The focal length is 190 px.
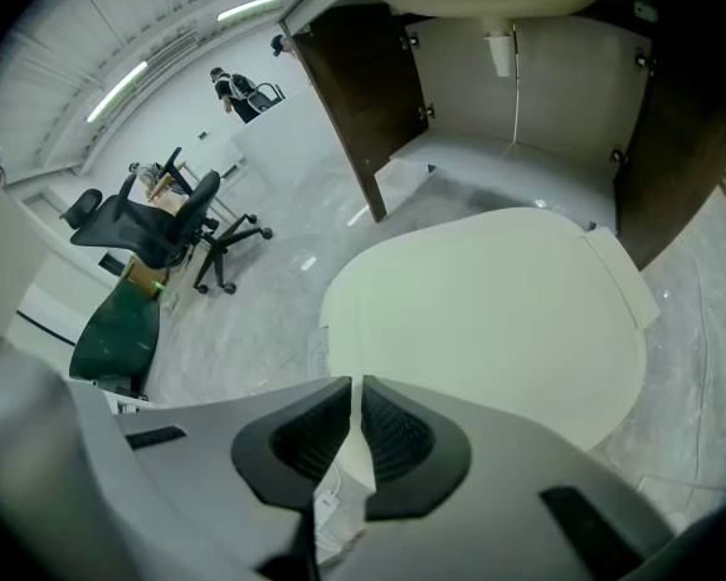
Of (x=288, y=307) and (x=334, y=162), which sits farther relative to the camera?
(x=334, y=162)

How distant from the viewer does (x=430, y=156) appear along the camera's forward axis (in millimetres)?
537

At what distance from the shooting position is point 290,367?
620 millimetres

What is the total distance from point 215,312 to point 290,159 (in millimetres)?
1222

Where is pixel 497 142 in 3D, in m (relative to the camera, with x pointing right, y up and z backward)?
(0.470, 0.509, -0.469)

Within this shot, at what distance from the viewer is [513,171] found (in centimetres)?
40.4

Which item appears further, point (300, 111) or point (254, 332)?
point (300, 111)

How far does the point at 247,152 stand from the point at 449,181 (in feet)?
4.49

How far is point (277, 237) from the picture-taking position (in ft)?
3.32

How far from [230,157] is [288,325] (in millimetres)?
4376

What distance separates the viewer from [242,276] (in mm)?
972

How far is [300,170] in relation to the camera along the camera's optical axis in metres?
1.33

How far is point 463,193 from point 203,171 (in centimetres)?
429.6

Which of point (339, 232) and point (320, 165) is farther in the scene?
point (320, 165)

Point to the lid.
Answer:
(500, 320)

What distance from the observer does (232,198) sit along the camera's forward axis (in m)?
1.88

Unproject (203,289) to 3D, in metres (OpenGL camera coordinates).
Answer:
(-1.060, -0.004, -1.040)

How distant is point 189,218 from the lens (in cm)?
64.6
